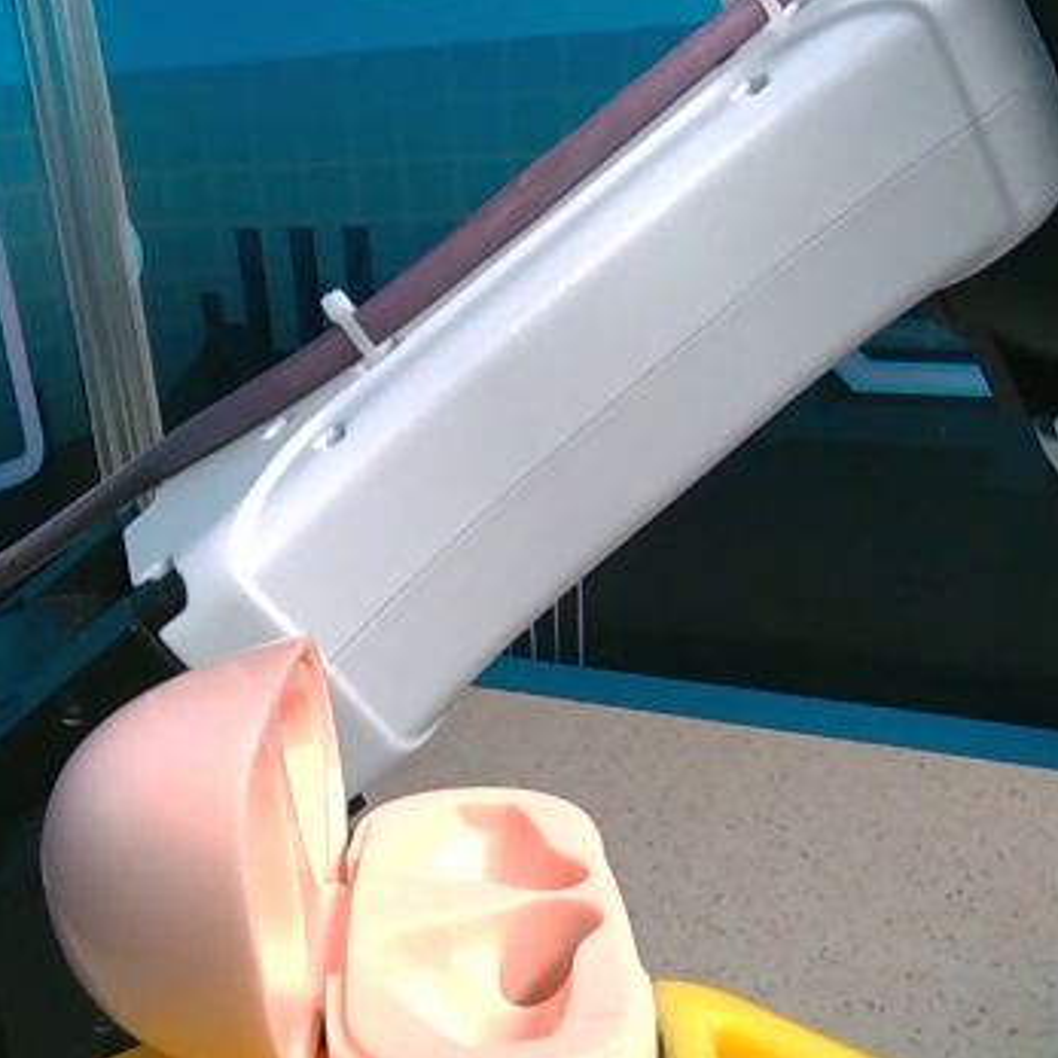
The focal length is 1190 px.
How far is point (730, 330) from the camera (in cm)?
20.5
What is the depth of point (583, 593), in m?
0.828
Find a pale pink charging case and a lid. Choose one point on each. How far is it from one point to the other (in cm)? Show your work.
Pale pink charging case: at (458, 943), depth ~ 7.6 cm
Lid: at (193, 833), depth ~ 6.4 cm
Offset in the image plane ~ 1.7 cm
Depth offset = 7.6 - 6.4 = 1.2 cm
Distance = sqrt(offset in the image plane**2 + depth offset**2) = sqrt(1.7**2 + 1.2**2) = 2.1 cm
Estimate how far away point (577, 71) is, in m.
0.696
